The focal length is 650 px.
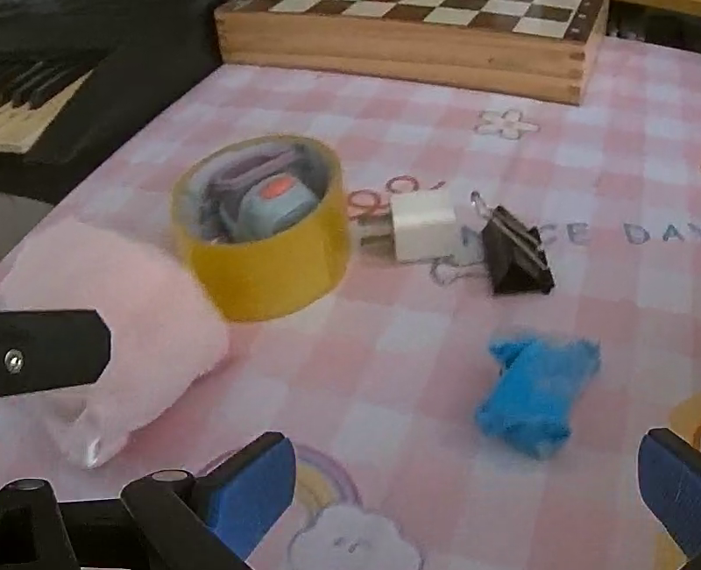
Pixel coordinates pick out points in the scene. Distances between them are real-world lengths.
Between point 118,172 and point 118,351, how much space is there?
22.5 centimetres

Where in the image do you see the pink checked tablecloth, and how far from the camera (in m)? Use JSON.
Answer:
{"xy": [641, 167], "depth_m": 0.345}

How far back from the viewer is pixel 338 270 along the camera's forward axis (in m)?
0.30

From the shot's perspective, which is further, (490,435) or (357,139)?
(357,139)

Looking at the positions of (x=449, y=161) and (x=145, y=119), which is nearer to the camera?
(x=449, y=161)

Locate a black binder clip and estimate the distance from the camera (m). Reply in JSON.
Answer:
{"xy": [515, 252], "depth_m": 0.279}

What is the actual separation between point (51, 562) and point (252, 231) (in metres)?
0.22

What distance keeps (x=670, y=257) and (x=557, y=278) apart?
0.06m

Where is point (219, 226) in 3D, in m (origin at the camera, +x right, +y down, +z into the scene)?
(-0.059, -0.025, 0.287)

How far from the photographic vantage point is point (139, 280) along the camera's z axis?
8.61 inches

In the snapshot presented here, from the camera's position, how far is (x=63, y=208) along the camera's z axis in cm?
37.6

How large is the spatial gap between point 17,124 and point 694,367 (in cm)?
47.4

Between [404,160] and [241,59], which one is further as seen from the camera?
[241,59]

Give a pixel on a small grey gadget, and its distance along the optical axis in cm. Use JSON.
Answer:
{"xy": [279, 203], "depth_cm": 28.6}

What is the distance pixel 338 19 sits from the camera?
0.43 meters

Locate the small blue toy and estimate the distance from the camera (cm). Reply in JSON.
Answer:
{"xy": [534, 395], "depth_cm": 21.6}

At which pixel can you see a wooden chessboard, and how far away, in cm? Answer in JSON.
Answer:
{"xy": [414, 15], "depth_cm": 42.2}

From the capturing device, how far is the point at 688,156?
0.35 m

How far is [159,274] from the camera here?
22.3 cm

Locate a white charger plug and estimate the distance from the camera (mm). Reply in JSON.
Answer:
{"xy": [423, 224], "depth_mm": 290}

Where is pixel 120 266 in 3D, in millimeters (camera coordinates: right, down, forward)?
(-81, -6, 220)

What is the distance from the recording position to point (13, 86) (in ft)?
1.63

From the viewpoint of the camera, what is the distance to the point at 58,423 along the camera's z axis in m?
0.21
